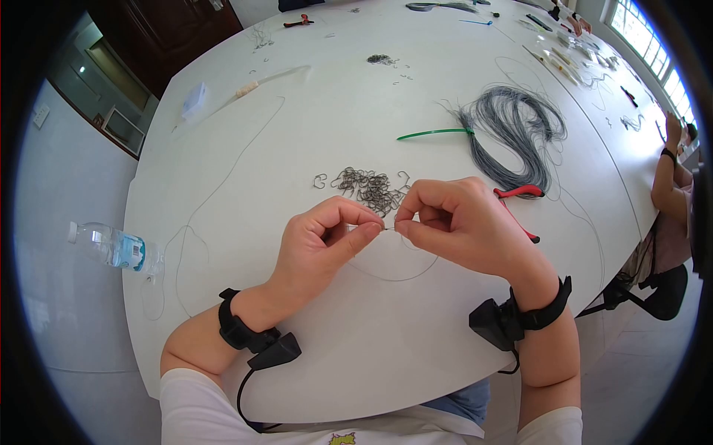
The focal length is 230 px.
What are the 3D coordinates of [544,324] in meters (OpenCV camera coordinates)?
(0.174, 0.098, 0.148)

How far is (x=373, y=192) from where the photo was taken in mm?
285

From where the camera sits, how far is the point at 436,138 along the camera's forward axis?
0.974 feet

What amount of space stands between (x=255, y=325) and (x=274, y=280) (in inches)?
2.18

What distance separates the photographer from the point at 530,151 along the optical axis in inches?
10.68

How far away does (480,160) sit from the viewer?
0.277 metres

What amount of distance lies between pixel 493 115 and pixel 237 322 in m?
0.450

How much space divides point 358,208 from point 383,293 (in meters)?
0.106

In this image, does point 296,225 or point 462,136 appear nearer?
point 296,225

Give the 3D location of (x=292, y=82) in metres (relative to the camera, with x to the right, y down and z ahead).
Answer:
(-0.134, -0.271, 0.366)

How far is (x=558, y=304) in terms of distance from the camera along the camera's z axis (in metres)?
0.142

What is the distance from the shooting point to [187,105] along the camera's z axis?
0.404m

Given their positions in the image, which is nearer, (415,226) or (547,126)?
(415,226)

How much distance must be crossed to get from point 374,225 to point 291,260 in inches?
3.10

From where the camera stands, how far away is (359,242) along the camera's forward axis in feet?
0.656

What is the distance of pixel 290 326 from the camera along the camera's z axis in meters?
0.241

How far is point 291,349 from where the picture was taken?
21.7 cm

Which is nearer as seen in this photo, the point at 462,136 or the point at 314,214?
the point at 314,214

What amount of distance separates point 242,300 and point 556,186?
0.445 metres

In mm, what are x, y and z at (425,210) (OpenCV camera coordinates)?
(57, -10, 197)

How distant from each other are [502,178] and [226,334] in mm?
389
